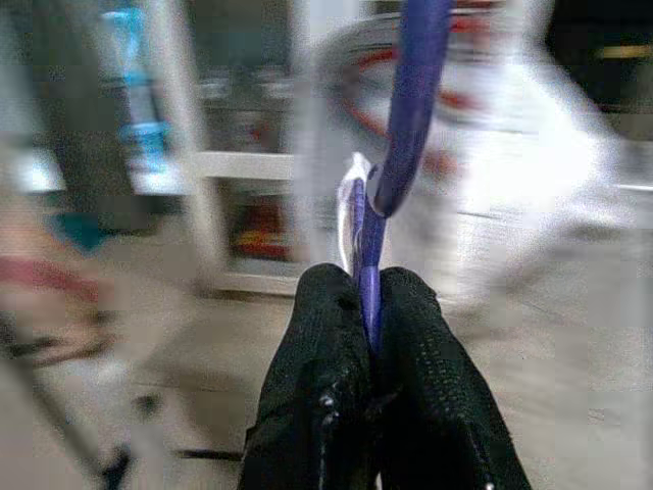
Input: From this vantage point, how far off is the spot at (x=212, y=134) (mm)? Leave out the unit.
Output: 916
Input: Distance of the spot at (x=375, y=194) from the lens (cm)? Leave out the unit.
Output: 6.7
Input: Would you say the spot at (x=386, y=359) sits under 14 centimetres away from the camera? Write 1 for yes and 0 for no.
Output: 1
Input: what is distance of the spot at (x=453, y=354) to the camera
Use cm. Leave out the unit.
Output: 6.4
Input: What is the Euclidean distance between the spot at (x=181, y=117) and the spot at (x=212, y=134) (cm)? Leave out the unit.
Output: 7.3
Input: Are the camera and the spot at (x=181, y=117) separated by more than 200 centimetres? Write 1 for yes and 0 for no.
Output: 0
